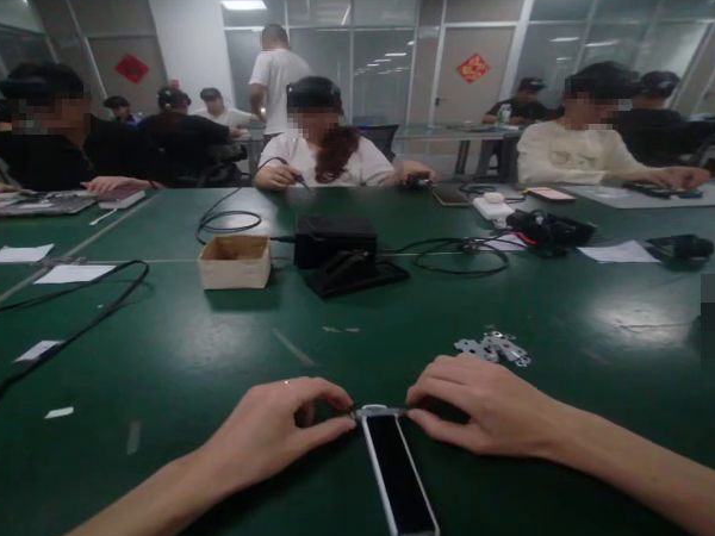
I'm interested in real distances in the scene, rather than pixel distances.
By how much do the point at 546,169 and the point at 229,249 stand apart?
1.173 m

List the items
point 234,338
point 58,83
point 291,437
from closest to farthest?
point 291,437, point 234,338, point 58,83

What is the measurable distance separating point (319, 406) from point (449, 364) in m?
0.126

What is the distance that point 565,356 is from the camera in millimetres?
480

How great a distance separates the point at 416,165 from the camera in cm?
119.7

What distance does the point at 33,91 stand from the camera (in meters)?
1.072

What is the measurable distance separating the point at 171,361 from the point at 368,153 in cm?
117.7

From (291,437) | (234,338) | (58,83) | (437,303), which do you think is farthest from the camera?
(58,83)

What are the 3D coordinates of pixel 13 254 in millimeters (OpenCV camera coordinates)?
(-663, -34, 668)

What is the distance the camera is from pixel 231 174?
2.879 m

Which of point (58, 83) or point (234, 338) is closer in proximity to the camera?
point (234, 338)

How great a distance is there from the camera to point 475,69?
5088 millimetres

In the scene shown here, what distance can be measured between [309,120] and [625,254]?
3.358 feet

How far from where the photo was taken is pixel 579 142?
1.458 m

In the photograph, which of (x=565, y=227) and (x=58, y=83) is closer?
(x=565, y=227)

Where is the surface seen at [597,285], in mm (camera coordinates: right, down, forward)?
(371, 35, 633)

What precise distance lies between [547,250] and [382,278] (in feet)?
1.139

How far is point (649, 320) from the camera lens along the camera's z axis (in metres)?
0.544

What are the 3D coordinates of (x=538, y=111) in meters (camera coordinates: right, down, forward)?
(1.757, -2.044, 3.777)

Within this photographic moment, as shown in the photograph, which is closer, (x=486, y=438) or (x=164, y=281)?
(x=486, y=438)

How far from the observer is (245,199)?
1.066 m

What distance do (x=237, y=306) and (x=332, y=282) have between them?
146mm

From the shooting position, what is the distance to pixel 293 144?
4.367 ft
